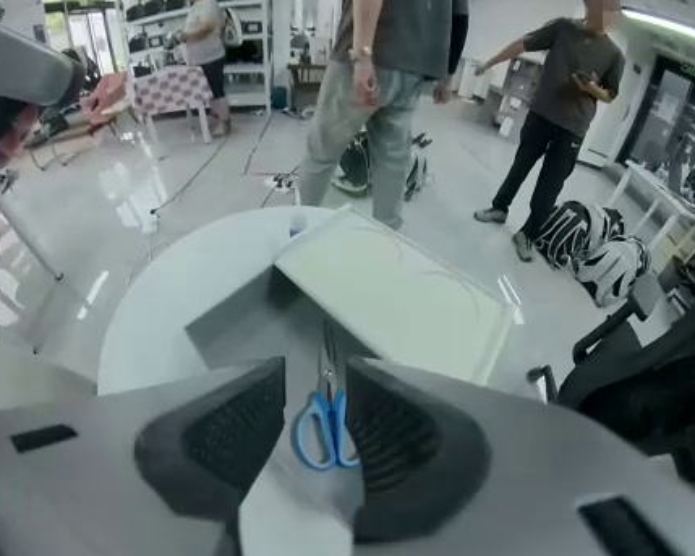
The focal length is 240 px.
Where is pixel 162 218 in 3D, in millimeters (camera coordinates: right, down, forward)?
(-1151, -346, 1238)

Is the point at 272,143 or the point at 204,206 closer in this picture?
the point at 204,206

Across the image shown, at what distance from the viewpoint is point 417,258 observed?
285mm

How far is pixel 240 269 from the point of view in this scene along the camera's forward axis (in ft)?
1.10

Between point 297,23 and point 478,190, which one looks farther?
point 297,23

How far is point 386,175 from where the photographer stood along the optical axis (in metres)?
0.97

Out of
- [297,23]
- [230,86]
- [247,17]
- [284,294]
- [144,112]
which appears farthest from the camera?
[297,23]

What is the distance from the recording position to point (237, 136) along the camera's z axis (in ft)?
6.66

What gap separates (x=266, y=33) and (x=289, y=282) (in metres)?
3.17

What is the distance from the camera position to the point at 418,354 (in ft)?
0.71

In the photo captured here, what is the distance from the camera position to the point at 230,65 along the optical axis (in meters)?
2.14

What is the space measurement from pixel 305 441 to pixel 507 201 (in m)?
1.85

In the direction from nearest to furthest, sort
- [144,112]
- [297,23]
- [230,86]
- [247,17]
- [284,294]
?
[284,294]
[144,112]
[247,17]
[230,86]
[297,23]

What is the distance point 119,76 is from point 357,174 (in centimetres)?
349.2

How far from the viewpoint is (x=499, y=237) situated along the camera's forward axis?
150.9 cm

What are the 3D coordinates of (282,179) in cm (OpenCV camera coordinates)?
(-44.6, -68.4, 156.3)

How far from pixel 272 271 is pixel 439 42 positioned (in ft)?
2.88

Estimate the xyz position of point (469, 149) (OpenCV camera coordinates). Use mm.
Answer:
(1426, -1400, 2441)

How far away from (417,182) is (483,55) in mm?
3714

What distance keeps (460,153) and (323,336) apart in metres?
2.78

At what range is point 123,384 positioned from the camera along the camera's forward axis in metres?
0.21

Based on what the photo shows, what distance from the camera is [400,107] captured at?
0.73m
